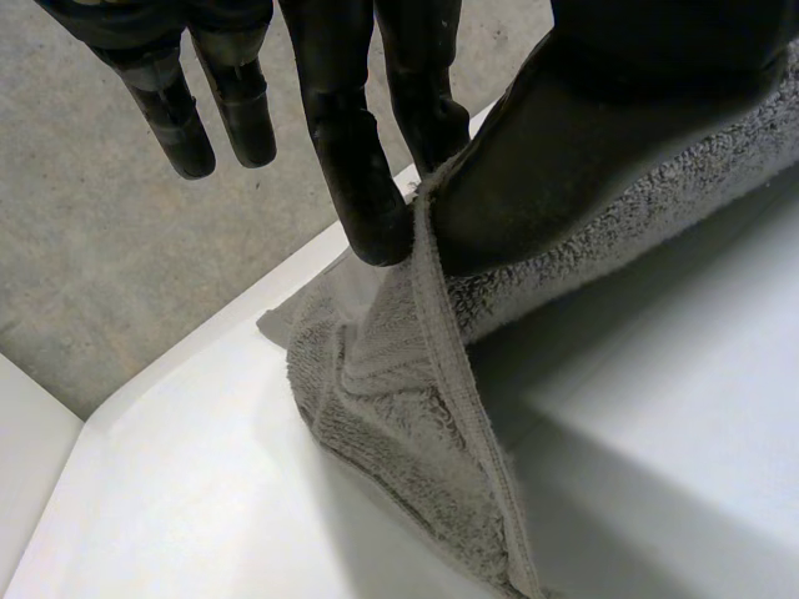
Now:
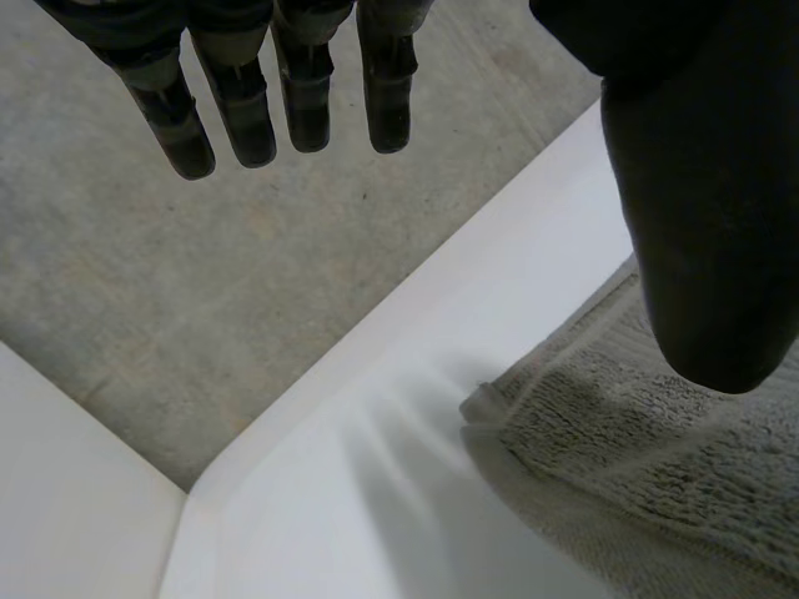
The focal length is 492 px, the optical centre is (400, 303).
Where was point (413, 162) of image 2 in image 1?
[303, 161]
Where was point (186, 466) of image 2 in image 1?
[85, 399]
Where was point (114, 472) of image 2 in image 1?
[18, 399]
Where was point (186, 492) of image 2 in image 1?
[83, 420]
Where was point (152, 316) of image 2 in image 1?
[60, 270]
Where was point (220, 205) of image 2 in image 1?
[127, 181]
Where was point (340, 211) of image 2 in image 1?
[235, 195]
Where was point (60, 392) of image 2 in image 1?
out of view
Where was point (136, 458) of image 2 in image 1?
[39, 390]
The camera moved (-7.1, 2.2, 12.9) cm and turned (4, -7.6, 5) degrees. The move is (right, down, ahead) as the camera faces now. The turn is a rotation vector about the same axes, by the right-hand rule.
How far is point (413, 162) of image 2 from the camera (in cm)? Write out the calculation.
Same point in image 1: (303, 161)
Lens distortion: small
Without the rotation = (303, 161) rotated by (-4, 7.6, -5) degrees = (360, 206)
Shift in x = 360 - 413 = -53 px
Pixels from centre = 360 - 400 = -40 px
Depth = (focal length * move right - pixels from centre * move ahead) / shift = (492 * (-7.1) - (-40) * 12.9) / (-53) = (-3493.2 - (-516)) / (-53) = -2977.2 / (-53) = 56.2 cm
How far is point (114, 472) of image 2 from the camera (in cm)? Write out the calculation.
Same point in image 1: (18, 399)
Lens distortion: small
Without the rotation = (18, 399) rotated by (-4, 7.6, -5) degrees = (118, 453)
Shift in y = 453 - 472 = -19 px
Pixels from centre = 453 - 303 = 150 px
Depth = (focal length * move down - pixels from centre * move ahead) / shift = (492 * 2.2 - 150 * 12.9) / (-19) = (1082.4 - 1935) / (-19) = -852.6 / (-19) = 44.9 cm
